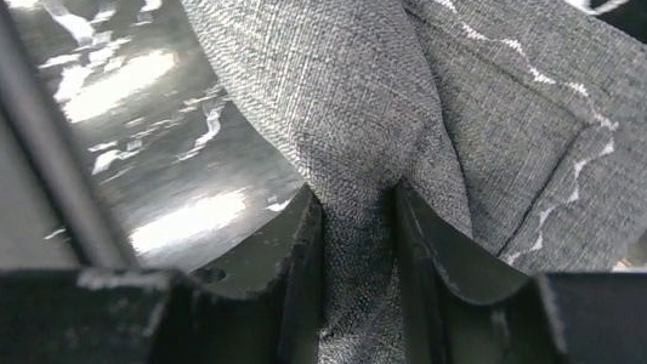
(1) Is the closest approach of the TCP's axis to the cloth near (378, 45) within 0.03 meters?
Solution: no
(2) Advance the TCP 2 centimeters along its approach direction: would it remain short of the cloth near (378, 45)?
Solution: no
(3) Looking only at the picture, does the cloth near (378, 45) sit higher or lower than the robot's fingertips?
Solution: higher
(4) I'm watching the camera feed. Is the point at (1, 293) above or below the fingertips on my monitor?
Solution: below
